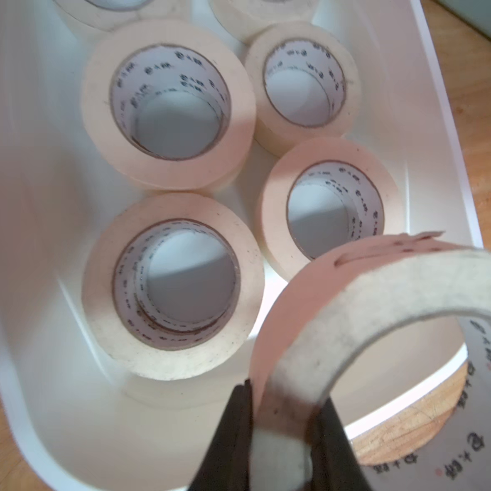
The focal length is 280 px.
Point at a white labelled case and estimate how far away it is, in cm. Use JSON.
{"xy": [114, 433], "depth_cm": 18.4}
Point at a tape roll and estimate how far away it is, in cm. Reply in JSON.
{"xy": [169, 327], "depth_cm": 21.5}
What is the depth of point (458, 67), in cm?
34.7
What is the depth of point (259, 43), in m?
0.251
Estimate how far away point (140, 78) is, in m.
0.213
